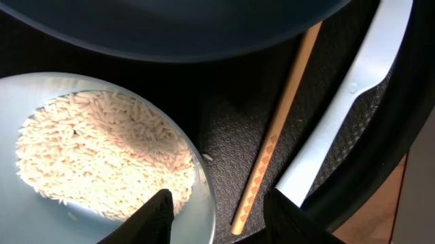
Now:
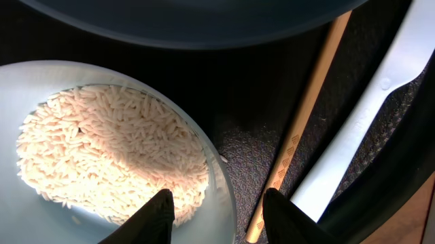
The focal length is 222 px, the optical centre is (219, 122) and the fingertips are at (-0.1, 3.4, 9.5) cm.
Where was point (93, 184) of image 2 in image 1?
[88, 182]
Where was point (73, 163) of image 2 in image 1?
[69, 163]
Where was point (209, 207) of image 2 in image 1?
[195, 202]
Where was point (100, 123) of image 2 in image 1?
[93, 125]
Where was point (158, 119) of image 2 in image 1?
[146, 122]
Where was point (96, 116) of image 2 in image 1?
[90, 119]
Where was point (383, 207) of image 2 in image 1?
[354, 199]
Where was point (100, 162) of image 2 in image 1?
[94, 161]
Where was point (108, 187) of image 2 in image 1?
[102, 184]
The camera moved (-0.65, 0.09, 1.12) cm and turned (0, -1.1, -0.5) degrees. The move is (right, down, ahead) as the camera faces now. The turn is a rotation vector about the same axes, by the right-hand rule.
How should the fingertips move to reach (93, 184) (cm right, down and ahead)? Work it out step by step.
In image 1: (88, 182)
Lens distortion: small
With the camera's turn undone = (88, 182) rotated by (0, 1.1, 0.5) degrees = (93, 180)
Parallax in y = 180 - 184 = -4 px, too small to triangulate
Estimated depth ≈ 11.8 cm
Right of the camera = (x - centre x) * depth / focal length = (93 - 219) * 11.8 / 222 = -6.7 cm
Down from the camera = (y - centre y) * depth / focal length = (184 - 122) * 11.8 / 222 = 3.3 cm
Offset = (right, down, depth) - fingertips = (-6.7, 3.3, 11.8) - (-0.1, 3.4, 9.5) = (-6.6, -0.1, 2.3) cm
Is that point where the fingertips would close? no
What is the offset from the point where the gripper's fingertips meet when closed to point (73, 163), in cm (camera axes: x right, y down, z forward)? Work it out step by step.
In image 1: (69, 163)
Lens distortion: small
With the camera's turn undone = (69, 163) rotated by (0, 1.1, 0.5) degrees = (75, 161)
Parallax in x = 75 - 73 = 2 px, too small to triangulate
Estimated depth ≈ 11.2 cm
Right of the camera = (x - centre x) * depth / focal length = (73 - 219) * 11.2 / 222 = -7.4 cm
Down from the camera = (y - centre y) * depth / focal length = (163 - 122) * 11.2 / 222 = 2.1 cm
Offset = (right, down, depth) - fingertips = (-7.4, 2.1, 11.2) - (-0.1, 3.4, 9.5) = (-7.3, -1.3, 1.7) cm
Is that point where the fingertips would close? no
